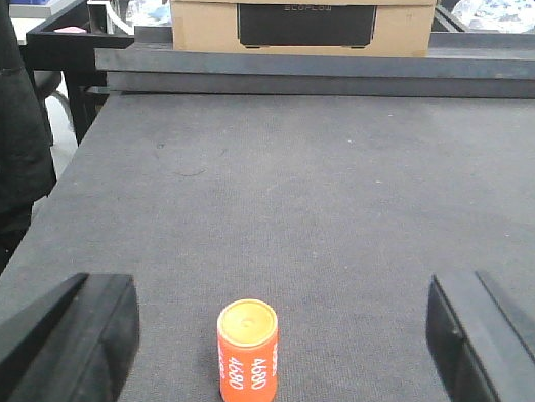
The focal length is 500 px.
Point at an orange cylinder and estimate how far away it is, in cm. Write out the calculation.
Position in the image: (247, 325)
Endpoints: (218, 356), (277, 356)
Size in the image = 277 − 218 = 59 px
Real size ≈ 4.3 cm
Distance from the camera = focal length × real size / size in the image = 500 × 4.3 / 59 = 36.4 cm
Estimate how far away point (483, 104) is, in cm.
90.5
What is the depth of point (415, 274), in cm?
53.3
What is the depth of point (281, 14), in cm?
85.1
